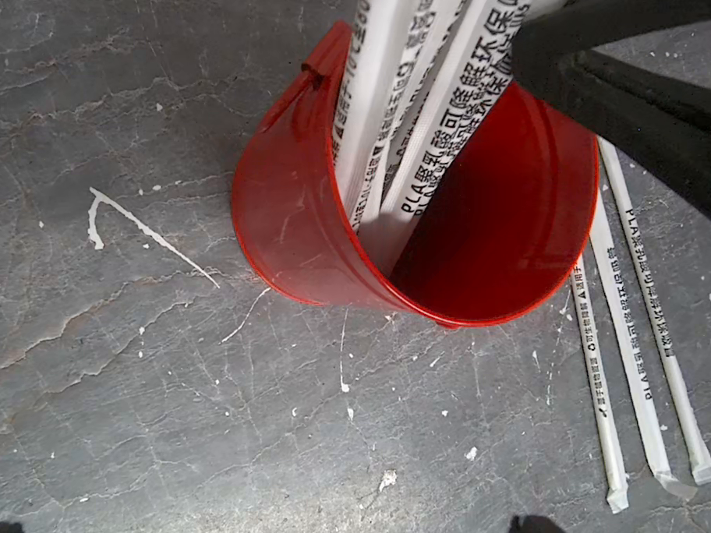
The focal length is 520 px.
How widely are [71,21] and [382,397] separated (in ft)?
0.725

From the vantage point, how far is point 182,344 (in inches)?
9.00

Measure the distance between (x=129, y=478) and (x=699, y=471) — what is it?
0.354 m

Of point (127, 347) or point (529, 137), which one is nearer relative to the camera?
point (529, 137)

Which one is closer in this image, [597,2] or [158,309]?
[597,2]

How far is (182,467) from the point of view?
22.7cm

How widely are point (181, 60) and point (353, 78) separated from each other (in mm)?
133

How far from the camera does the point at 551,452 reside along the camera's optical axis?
32.4 cm

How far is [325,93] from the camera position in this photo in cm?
15.1

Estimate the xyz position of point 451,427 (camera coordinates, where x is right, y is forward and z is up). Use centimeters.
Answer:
(4.8, 29.3, -8.0)

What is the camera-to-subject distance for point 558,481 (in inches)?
12.83

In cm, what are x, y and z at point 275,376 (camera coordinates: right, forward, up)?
(-4.0, 24.9, -4.9)

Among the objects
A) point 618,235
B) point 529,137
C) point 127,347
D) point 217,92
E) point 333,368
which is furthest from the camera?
point 618,235

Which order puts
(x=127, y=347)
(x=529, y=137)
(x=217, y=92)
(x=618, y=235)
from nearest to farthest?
(x=529, y=137) < (x=127, y=347) < (x=217, y=92) < (x=618, y=235)

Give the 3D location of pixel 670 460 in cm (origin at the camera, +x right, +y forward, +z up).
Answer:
(19.0, 36.6, -11.3)

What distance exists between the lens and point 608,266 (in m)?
0.347

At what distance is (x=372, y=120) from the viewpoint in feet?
0.483

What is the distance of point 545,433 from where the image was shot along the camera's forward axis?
12.69 inches

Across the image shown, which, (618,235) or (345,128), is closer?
(345,128)

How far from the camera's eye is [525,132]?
198 mm

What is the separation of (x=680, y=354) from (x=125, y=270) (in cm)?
34.5

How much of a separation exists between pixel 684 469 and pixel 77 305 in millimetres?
374

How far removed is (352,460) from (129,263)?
0.142 meters
